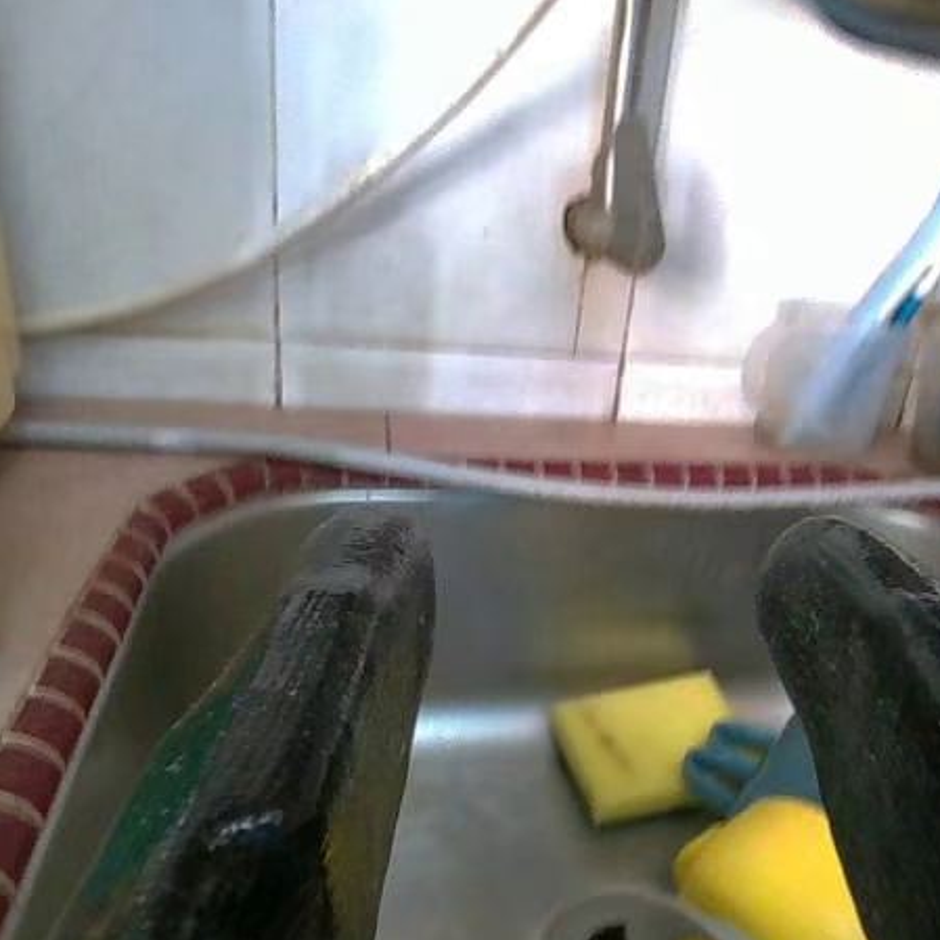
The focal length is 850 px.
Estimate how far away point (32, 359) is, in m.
0.416
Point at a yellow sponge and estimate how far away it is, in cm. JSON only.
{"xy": [624, 740], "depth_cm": 43.9}
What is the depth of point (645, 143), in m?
0.370
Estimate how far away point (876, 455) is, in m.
0.472
